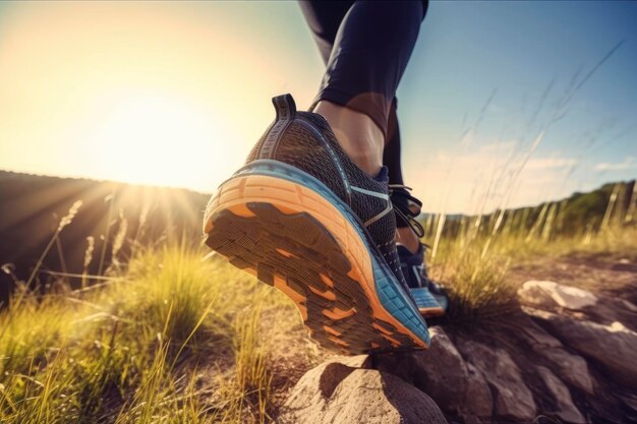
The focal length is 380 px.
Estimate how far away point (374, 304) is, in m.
0.35
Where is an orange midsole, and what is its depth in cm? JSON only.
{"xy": [320, 212], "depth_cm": 31.2}
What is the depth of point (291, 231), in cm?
30.4
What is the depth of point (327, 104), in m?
0.41
